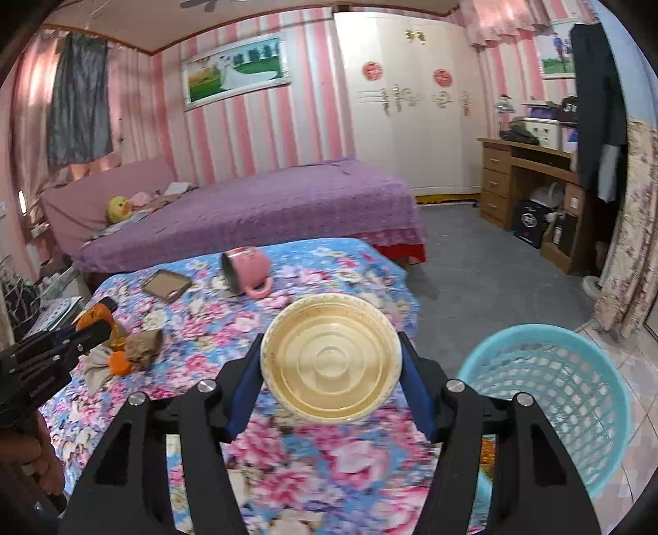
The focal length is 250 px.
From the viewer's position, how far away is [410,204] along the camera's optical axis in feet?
3.415

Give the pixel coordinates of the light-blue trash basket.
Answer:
(551,395)

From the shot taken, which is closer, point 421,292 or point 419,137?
point 421,292

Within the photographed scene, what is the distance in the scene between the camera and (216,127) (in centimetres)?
242.5

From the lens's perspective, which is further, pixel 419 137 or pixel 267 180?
pixel 419 137

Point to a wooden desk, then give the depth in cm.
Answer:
(531, 181), 141.3 cm

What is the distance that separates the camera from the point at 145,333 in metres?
0.304

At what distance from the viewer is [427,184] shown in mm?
2358

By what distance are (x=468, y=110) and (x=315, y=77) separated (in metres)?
1.720

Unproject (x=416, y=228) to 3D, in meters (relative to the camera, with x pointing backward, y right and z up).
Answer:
(-1.074, 0.389, 0.186)

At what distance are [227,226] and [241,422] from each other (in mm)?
1087

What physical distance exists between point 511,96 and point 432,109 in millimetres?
887

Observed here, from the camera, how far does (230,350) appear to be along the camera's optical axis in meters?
0.303

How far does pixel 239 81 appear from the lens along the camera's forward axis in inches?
85.88

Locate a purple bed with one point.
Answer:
[263, 206]

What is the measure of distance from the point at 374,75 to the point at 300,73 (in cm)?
94.3

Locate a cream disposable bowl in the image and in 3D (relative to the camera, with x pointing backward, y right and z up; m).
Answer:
[331,364], at (-0.107, 0.001, -0.042)

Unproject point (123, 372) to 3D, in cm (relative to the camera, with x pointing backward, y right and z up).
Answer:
(-25.4, -29.8, -14.8)

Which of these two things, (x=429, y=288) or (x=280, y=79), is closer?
(x=429, y=288)

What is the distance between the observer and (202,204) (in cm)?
139.3

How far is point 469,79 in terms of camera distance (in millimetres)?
1810
